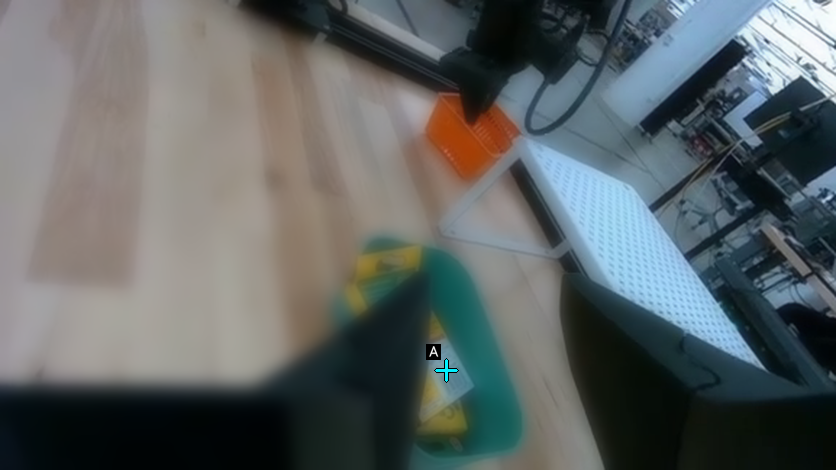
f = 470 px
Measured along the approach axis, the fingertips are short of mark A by 7 inches.
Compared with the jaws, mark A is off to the left.
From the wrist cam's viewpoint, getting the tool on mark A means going down.
